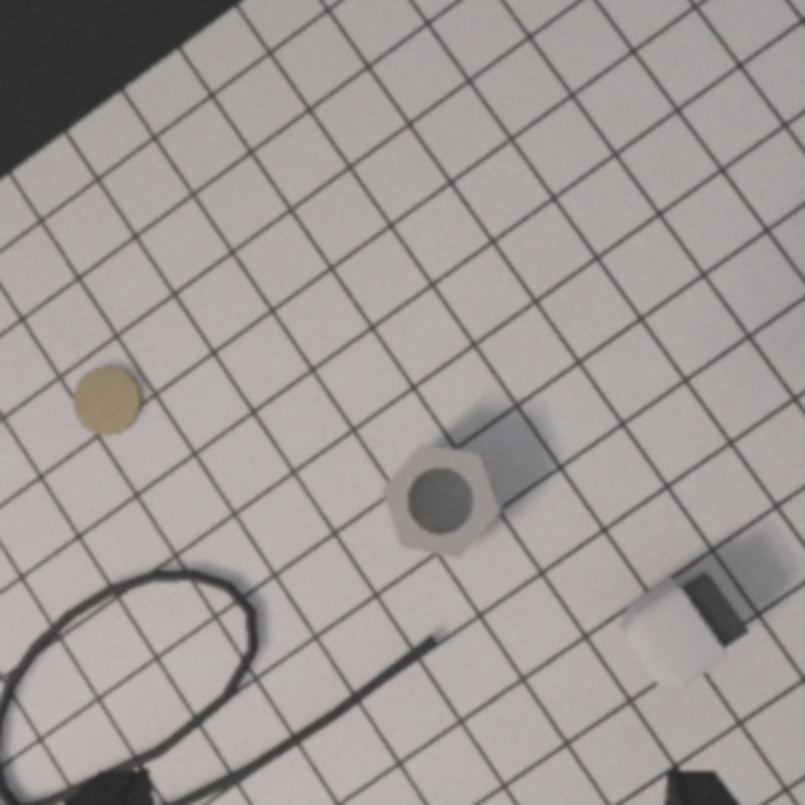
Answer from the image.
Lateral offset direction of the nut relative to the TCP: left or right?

In this image, the nut sits on the gripper's left.

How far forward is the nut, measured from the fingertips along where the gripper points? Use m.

Along the gripper's pointing direction, the nut lies ahead of the fingertips by 0.109 m.

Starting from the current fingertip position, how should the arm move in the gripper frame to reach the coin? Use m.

The displacement from the fingertips to the coin in the end-effector frame is 0.115 m left, 0.032 m up and 0.139 m forward.

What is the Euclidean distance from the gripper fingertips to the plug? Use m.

Distance from the fingertips to the plug: 0.114 m.

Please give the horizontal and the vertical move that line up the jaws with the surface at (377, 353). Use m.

In its own frame, the gripper should go toward the surface at (377, 353) by 0.022 m left and 0.048 m up.

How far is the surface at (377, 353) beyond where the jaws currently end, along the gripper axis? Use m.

Ignoring sideways offset, the surface at (377, 353) is ahead of the fingertips along the gripper's axis by 0.138 m.

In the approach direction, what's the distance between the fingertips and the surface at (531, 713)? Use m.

The approach-axis offset between the TCP and the surface at (531, 713) is 0.097 m.

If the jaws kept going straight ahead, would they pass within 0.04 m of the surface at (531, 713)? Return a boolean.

False

